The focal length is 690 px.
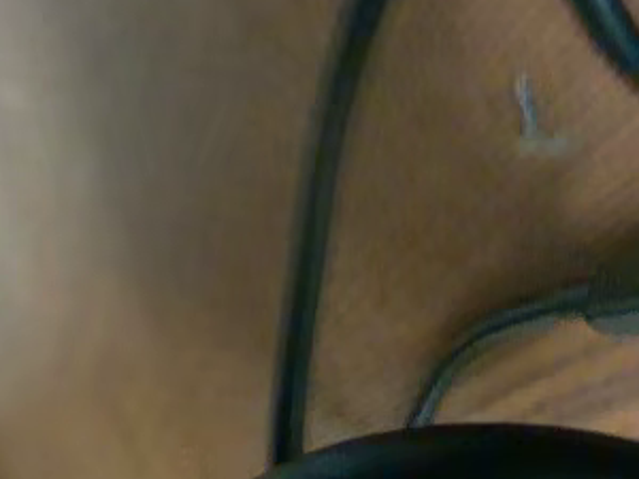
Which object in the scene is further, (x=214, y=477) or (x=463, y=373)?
(x=214, y=477)

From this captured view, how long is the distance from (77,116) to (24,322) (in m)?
0.186

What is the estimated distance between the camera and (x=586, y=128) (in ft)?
0.423

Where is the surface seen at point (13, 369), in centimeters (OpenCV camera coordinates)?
(-20.4, 8.7, 43.1)

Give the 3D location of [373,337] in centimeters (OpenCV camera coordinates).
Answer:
(1.3, 2.6, 18.5)

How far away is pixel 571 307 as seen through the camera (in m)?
0.144

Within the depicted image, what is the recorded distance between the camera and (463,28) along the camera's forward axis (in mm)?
135

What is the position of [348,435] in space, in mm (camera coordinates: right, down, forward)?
(8, 58, 209)

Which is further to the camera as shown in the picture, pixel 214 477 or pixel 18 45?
pixel 214 477

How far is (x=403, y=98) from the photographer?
14.9 cm

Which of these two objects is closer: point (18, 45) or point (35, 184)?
point (18, 45)

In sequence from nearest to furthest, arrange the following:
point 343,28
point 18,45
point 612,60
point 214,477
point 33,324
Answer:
point 612,60 < point 343,28 < point 18,45 < point 214,477 < point 33,324

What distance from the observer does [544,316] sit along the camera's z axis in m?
0.149

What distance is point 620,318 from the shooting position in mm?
136

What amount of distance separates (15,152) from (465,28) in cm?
21.8

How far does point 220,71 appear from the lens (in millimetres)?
181

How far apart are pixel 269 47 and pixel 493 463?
0.122 m

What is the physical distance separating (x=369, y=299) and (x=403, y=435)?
109 millimetres

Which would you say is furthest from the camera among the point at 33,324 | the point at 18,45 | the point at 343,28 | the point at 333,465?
the point at 33,324

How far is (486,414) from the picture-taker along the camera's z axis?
170mm

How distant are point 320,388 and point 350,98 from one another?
0.091 metres

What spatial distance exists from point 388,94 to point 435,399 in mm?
76

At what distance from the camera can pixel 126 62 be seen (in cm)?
20.6
